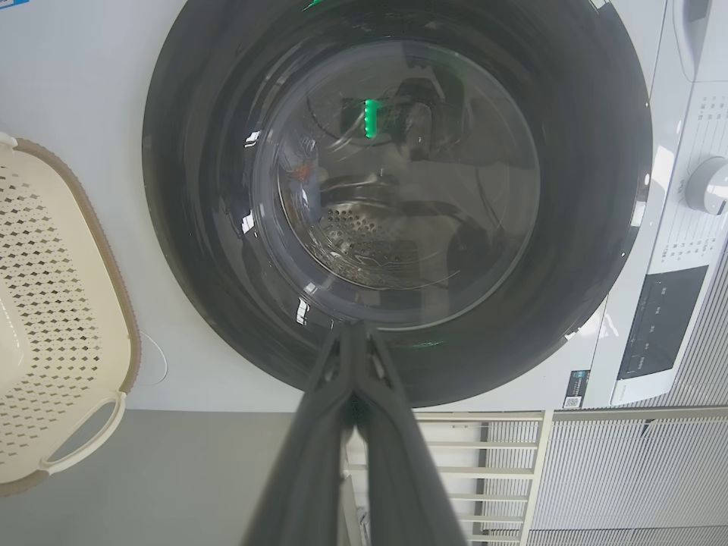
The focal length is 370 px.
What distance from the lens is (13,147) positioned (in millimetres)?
305

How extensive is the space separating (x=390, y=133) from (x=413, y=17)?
101 millimetres

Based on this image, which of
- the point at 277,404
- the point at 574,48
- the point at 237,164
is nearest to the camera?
the point at 574,48

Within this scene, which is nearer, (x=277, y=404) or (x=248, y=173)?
(x=248, y=173)

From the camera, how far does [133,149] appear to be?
1.253 feet

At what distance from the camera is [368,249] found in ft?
1.389

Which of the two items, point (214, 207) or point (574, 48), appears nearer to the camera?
point (574, 48)

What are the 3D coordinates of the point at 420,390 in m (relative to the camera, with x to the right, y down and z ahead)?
(0.064, 0.139, 0.431)

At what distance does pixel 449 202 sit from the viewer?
0.386 meters

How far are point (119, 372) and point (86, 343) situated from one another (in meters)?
0.059

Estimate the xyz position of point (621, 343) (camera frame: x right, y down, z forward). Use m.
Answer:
(0.303, 0.084, 0.434)

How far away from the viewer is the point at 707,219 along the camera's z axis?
1.210ft

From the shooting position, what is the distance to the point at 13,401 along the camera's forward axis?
0.382m

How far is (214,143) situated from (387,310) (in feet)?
0.837

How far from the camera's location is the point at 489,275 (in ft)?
1.305

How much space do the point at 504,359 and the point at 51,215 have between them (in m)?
0.519

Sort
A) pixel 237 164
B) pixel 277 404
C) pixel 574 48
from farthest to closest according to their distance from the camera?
pixel 277 404 → pixel 237 164 → pixel 574 48

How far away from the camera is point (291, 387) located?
0.503 meters

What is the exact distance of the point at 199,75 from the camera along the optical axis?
0.320 meters

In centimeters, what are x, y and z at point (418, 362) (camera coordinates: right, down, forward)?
(6.1, 10.5, 42.8)

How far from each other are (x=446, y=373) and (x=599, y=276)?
0.189 metres

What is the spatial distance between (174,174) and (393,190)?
0.720 ft
